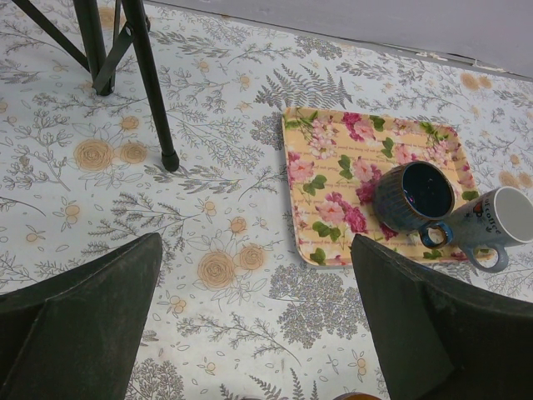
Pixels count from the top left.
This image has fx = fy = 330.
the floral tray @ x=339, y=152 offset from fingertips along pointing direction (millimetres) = 256
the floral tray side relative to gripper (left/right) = right
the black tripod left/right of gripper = left
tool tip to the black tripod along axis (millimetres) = 213
